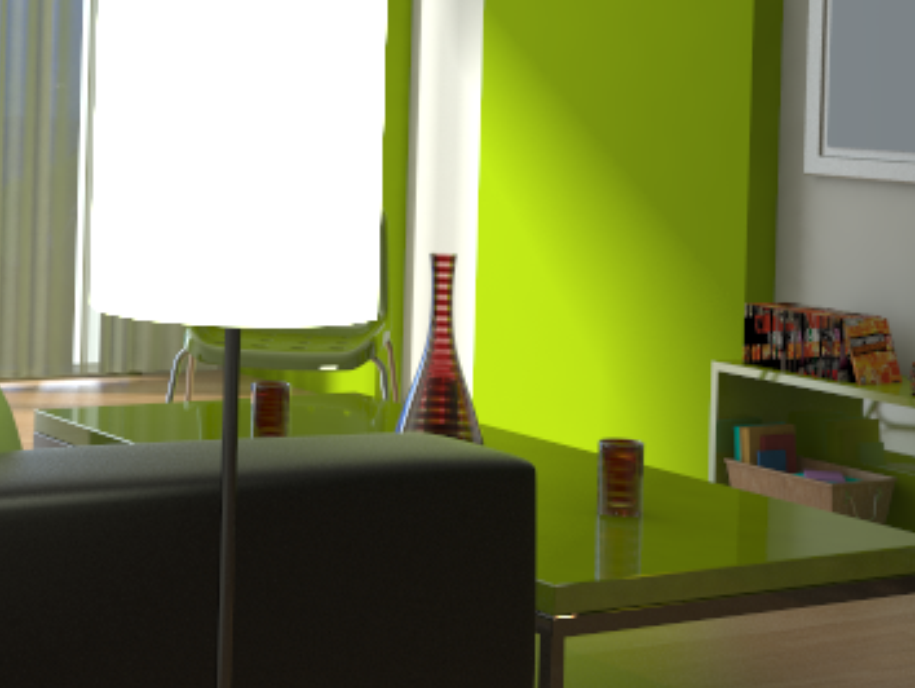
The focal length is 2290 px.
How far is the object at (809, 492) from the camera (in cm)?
548.4
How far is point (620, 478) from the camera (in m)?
3.817
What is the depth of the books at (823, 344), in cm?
546.6
